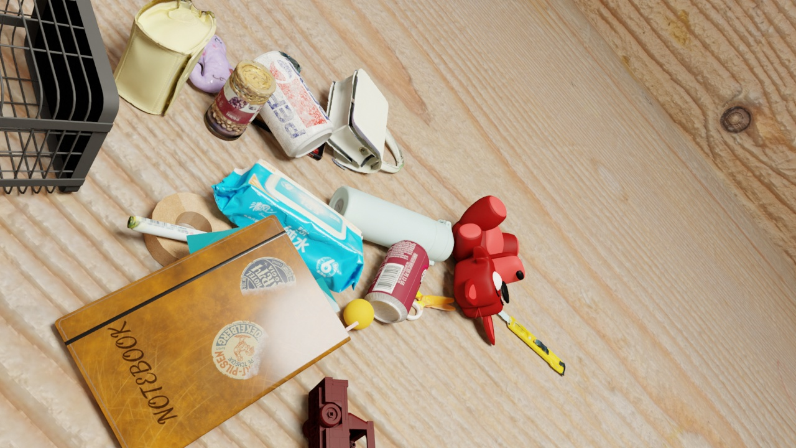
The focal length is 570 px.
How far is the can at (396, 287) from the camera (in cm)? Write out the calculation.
Opposite edges: (412, 241), (381, 321)
Real size across the line of sight ≈ 12.1 cm
Size in the image = √((412 − 381)² + (321 − 241)²) = 86 px
Depth = focal length × real size ÷ size in the image = 570 × 12.1 ÷ 86 = 80.2 cm
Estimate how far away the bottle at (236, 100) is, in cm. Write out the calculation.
Opposite edges: (263, 65), (213, 134)
Real size across the line of sight ≈ 11.3 cm
Size in the image = √((263 − 213)² + (134 − 65)²) = 85 px
Depth = focal length × real size ÷ size in the image = 570 × 11.3 ÷ 85 = 75.8 cm
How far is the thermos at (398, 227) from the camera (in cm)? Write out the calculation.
Opposite edges: (328, 203), (453, 247)
Real size across the line of sight ≈ 20.0 cm
Size in the image = √((453 − 328)² + (247 − 203)²) = 133 px
Depth = focal length × real size ÷ size in the image = 570 × 20.0 ÷ 133 = 85.7 cm
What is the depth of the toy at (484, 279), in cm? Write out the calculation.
Opposite edges: (488, 195), (492, 345)
Real size across the line of sight ≈ 24.1 cm
Size in the image = √((492 − 488)² + (345 − 195)²) = 150 px
Depth = focal length × real size ÷ size in the image = 570 × 24.1 ÷ 150 = 91.6 cm
